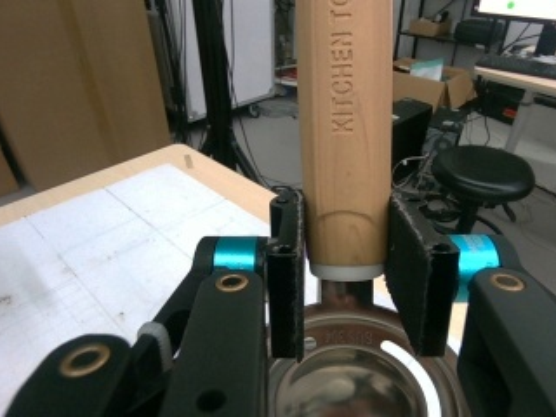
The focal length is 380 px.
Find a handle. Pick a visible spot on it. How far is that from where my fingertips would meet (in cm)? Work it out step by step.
Where the fingertips would meet: pixel (335, 230), depth ≈ 11.2 cm
Handle: pixel (346, 131), depth ≈ 9.6 cm
Forward = object depth − fingertip depth = 9.6 − 11.2 = -1.6 cm
Right of the fingertips ≈ 0.2 cm
Down from the fingertips ≈ -2.6 cm
Straight-line distance = √(forward² + right² + down²) = √((-1.6)² + 0.2² + (-2.6)²) = 3.1 cm
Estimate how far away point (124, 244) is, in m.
0.562
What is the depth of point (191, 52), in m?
1.925
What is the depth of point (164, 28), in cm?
163.7
